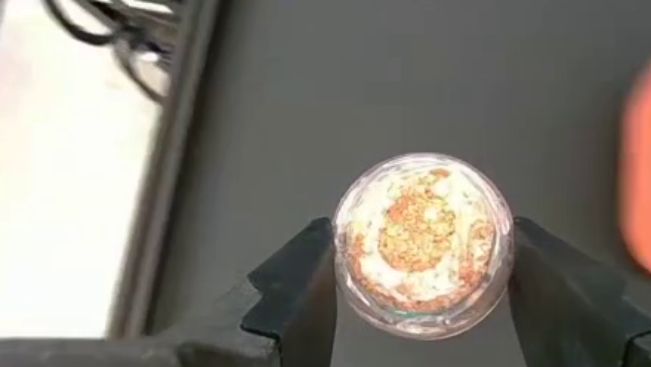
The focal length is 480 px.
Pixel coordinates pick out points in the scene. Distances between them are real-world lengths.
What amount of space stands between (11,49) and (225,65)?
1383mm

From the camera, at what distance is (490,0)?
0.295 metres

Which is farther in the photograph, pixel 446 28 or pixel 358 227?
pixel 446 28

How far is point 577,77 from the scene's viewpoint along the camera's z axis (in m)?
0.275

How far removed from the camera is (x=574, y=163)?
26.6cm

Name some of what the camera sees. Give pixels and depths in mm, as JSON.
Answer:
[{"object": "small cork jar", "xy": [423, 244], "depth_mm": 90}]

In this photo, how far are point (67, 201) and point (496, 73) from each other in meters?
1.244

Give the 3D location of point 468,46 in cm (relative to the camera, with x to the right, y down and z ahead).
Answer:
(9.0, -8.7, 29.2)

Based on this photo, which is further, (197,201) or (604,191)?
(197,201)

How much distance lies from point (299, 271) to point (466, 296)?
0.032m

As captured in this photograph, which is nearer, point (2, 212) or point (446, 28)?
point (446, 28)

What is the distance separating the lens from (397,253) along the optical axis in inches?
3.62

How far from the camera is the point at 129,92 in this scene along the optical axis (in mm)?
1309

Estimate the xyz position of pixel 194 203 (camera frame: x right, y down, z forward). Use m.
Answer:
(-0.079, 0.012, 0.307)

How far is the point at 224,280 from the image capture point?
0.294 metres

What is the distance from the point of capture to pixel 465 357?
0.259 metres

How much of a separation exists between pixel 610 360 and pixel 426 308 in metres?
0.035

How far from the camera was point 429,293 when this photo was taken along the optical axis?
0.292 feet
